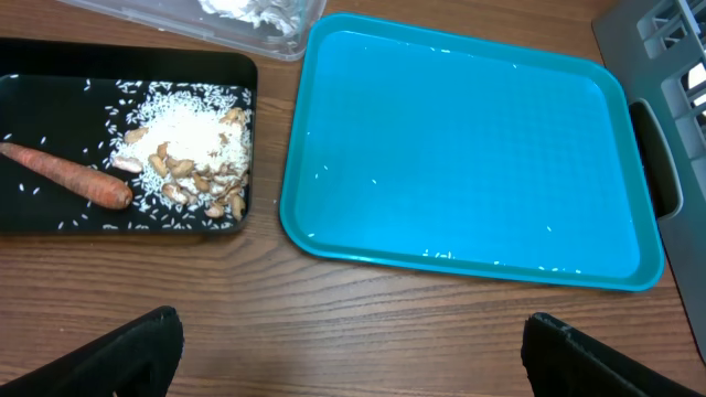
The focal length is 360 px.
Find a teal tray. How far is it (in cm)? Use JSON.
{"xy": [463, 143], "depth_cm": 41.0}
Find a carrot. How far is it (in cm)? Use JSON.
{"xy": [66, 175], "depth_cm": 30.7}
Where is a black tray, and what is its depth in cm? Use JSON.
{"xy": [50, 99], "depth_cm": 35.3}
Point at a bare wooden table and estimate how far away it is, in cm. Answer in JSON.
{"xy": [330, 288], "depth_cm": 33.4}
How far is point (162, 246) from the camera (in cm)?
32.4
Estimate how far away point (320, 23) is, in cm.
41.4
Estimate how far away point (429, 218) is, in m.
0.371
